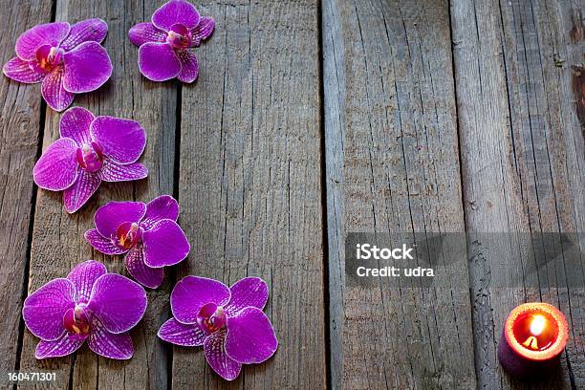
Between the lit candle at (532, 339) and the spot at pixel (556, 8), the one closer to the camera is the lit candle at (532, 339).
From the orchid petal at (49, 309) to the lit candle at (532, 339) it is 342 mm.
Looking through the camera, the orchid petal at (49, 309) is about 843 mm away.
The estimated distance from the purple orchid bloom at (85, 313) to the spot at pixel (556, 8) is 440 mm.
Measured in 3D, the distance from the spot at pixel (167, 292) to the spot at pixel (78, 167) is 117 mm.
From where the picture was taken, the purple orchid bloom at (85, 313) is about 831 mm away.
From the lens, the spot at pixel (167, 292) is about 859 mm away.
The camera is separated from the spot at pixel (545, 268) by 859 mm.
